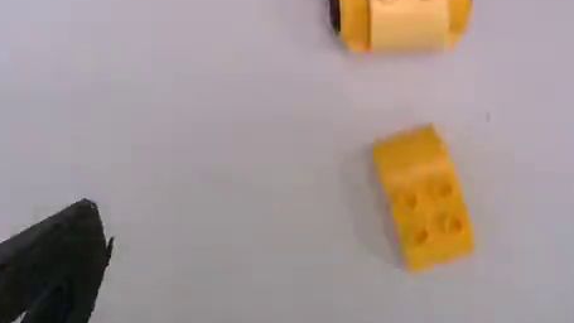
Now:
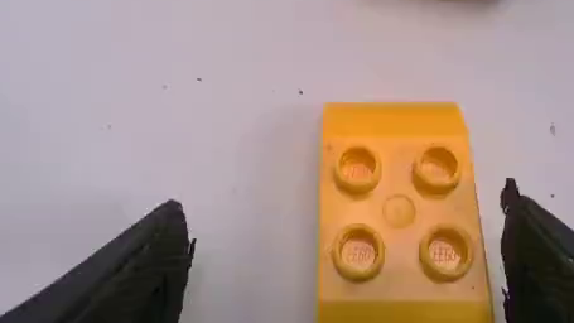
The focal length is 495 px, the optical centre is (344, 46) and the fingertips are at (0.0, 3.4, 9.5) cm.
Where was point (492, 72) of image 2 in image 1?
[449, 92]
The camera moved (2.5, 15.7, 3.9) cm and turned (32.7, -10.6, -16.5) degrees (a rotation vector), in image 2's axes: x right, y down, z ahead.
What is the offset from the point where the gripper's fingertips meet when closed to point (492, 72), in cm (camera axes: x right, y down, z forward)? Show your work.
Match in image 1: (449, 92)
Lens distortion: small
Corrected for the turn = (449, 92) rotated by (-32.7, 10.6, 16.5) degrees = (523, 506)
Shift in y = 506 - 72 = 434 px
Pixels from centre = 506 - 46 = 460 px
Depth = (focal length × move down - pixels from centre × move ahead) / shift = (495 × 15.7 - 460 × 3.9) / 434 = (7771.5 - 1794) / 434 = 5977.5 / 434 = 13.8 cm
Right of the camera = (x - centre x) × depth / focal length = (492 - 344) × 13.8 / 495 = 4.1 cm
Down from the camera = (y - centre y) × depth / focal length = (72 - 46) × 13.8 / 495 = 0.7 cm
From the fingertips = (right, down, depth) - fingertips = (4.1, 0.7, 13.8) - (0.0, 3.4, 9.5) = (4.1, -2.7, 4.3) cm
If I closed now, would that point be between the fingertips? no
